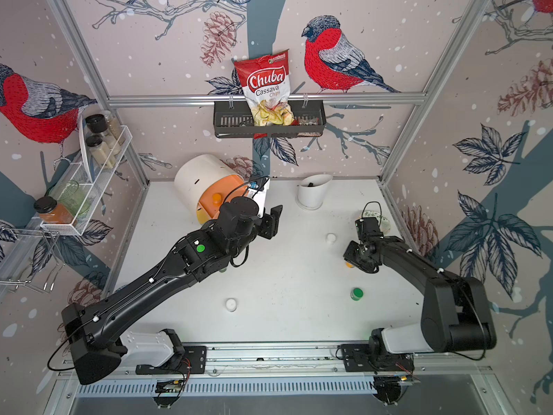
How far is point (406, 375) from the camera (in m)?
0.699
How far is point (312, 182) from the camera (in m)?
1.105
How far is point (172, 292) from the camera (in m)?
0.434
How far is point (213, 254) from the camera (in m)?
0.450
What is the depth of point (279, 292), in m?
0.876
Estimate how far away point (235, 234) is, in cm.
47.7
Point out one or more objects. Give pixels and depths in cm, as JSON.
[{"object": "white ceramic utensil cup", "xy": [311, 190], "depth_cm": 105.4}, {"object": "green paint can", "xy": [357, 293], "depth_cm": 84.2}]
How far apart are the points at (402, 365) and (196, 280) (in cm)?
68.3
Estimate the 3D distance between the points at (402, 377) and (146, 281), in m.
0.757
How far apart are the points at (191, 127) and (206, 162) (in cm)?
21.0
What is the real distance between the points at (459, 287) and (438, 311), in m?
0.077
